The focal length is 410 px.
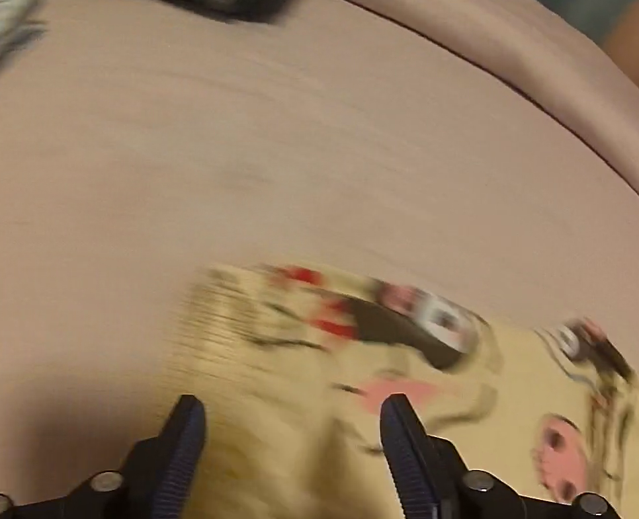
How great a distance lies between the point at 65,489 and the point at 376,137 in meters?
0.289

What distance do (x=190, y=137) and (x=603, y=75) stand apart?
1030mm

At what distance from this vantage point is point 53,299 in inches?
5.77

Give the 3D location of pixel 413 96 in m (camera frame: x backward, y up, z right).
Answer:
(-0.368, 0.159, 0.092)

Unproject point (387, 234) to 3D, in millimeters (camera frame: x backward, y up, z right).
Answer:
(-238, 15, 40)

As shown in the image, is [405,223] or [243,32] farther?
[243,32]

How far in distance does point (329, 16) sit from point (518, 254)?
34.9cm

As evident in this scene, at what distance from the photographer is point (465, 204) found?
0.291m

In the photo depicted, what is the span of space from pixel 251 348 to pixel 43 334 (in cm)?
8.8

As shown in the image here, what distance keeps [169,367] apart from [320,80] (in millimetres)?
264

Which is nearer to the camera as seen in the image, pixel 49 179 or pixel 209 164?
pixel 49 179

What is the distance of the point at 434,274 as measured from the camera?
0.234 metres

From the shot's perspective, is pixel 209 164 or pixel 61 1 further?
pixel 61 1

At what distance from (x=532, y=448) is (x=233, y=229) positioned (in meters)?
0.195

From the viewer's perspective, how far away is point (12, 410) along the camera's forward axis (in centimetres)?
11.5

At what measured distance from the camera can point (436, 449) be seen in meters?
0.085

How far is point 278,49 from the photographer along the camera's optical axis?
13.01 inches

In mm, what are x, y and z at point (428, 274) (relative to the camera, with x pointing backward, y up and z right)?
(-232, -8, 63)

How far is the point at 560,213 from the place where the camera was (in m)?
0.361

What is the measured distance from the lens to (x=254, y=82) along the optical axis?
0.283 meters

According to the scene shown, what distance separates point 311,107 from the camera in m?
0.289

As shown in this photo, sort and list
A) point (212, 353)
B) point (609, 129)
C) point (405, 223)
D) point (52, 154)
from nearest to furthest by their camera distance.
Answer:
1. point (212, 353)
2. point (52, 154)
3. point (405, 223)
4. point (609, 129)

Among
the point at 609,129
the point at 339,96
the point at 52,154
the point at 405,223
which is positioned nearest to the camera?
the point at 52,154
